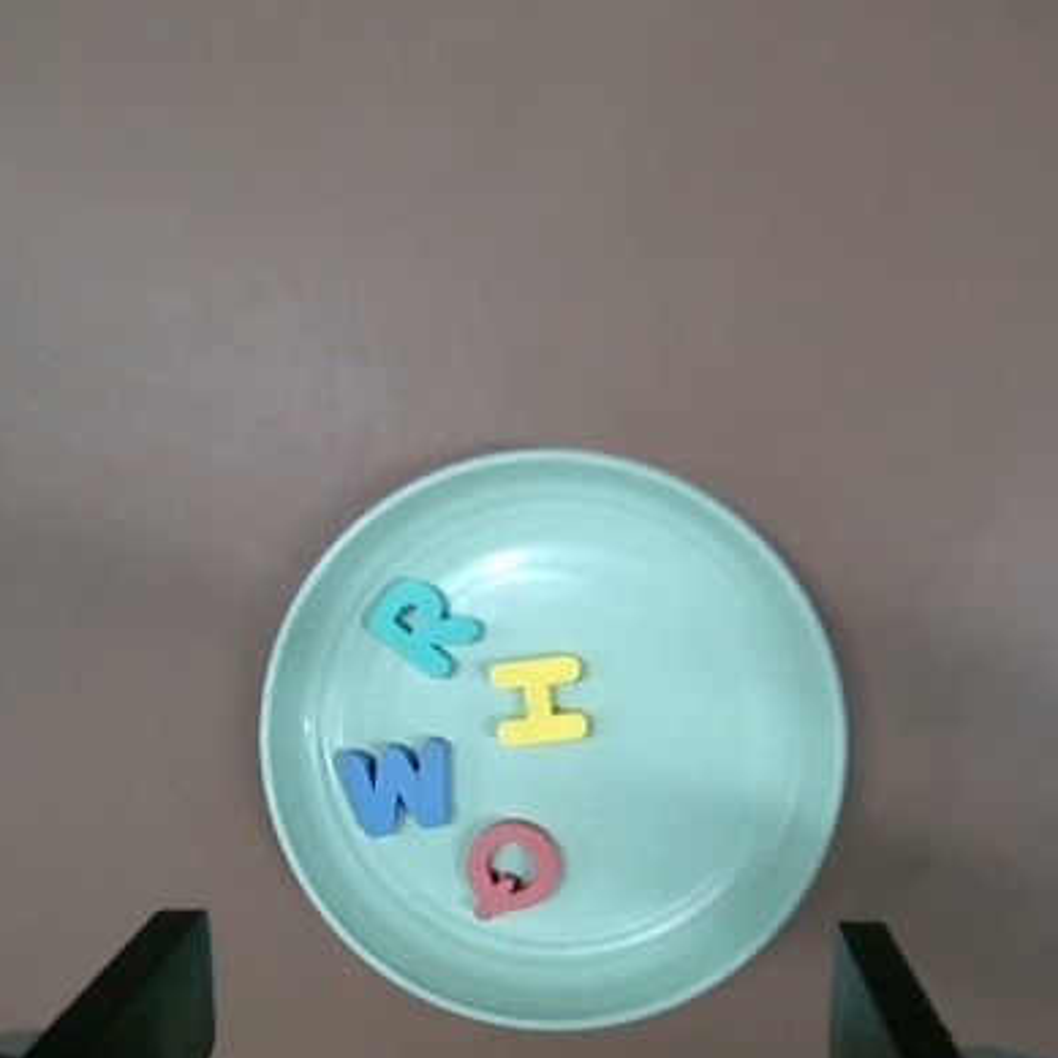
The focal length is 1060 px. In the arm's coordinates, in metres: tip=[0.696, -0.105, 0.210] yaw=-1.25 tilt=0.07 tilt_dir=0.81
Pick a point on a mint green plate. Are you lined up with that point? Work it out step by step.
Mint green plate: pixel (694, 809)
Going straight down, the gripper lands at: (582, 731)
Offset right in the picture ≈ 0.040 m
Offset up in the picture ≈ -0.029 m
Picture right, in the arm's axes = (cos(yaw), sin(yaw)) = (cos(-1.25), sin(-1.25)) = (0.315, -0.949)
Picture up, in the arm's axes = (-sin(yaw), cos(yaw)) = (0.949, 0.315)
Move = offset right · picture right + offset up · picture up = 0.040 · (0.315, -0.949) + (-0.029) · (0.949, 0.315) = (-0.015, -0.047) m
Goal = tip + move = (0.696, -0.105) + (-0.015, -0.047) = (0.681, -0.152) m
Distance to move = √((-0.015)² + (-0.047)²) = 0.049 m
Lined up (within 0.02 m)? 0.049 ≥ 0.02, so no
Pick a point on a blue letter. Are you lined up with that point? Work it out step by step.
Blue letter: pixel (384, 781)
Going straight down, the gripper lands at: (582, 731)
Offset right in the picture ≈ -0.071 m
Offset up in the picture ≈ -0.017 m
Picture right, in the arm's axes = (cos(yaw), sin(yaw)) = (cos(-1.25), sin(-1.25)) = (0.315, -0.949)
Picture up, in the arm's axes = (-sin(yaw), cos(yaw)) = (0.949, 0.315)
Move = offset right · picture right + offset up · picture up = -0.071 · (0.315, -0.949) + (-0.017) · (0.949, 0.315) = (-0.038, 0.062) m
Goal = tip + move = (0.696, -0.105) + (-0.038, 0.062) = (0.658, -0.043) m
Distance to move = √((-0.038)² + 0.062²) = 0.073 m
Lined up (within 0.02 m)? 0.073 ≥ 0.02, so no
